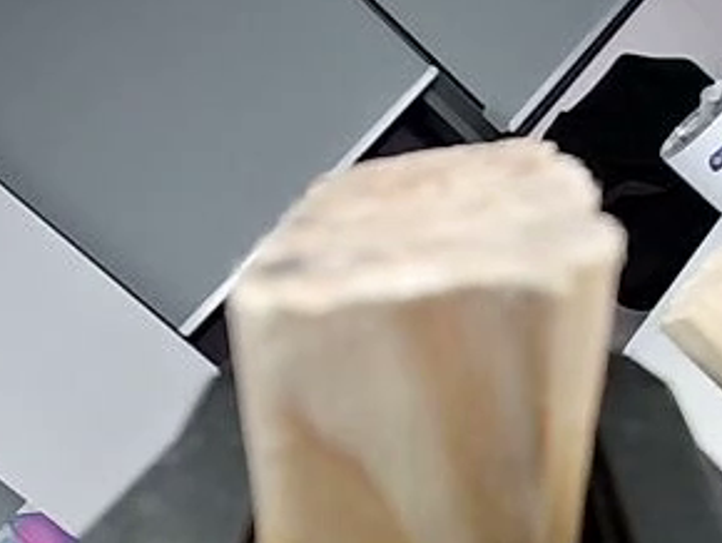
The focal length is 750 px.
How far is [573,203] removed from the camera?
6.4cm

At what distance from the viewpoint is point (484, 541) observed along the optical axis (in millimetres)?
57

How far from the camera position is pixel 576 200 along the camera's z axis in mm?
64

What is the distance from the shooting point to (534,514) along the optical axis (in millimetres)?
56

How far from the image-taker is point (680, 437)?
0.065 meters

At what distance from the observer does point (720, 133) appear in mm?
672

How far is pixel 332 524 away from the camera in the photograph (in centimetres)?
5.7

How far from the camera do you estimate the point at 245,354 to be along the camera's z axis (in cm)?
5.7

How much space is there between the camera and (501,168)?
74 mm
